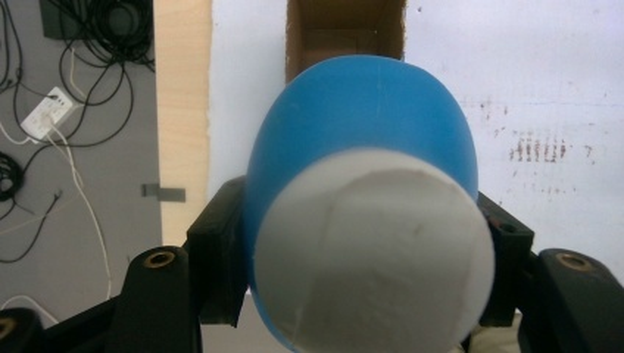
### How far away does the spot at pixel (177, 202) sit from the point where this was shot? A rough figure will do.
482 mm

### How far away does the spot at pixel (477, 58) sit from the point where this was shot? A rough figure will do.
411 mm

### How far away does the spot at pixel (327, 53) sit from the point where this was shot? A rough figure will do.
419 mm

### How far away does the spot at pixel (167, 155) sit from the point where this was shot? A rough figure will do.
468 mm

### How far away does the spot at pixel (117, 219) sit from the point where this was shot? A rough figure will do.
1217 mm

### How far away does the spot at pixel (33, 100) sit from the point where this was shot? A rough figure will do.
1155 mm

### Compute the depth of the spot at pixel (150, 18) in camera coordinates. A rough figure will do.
1067 mm

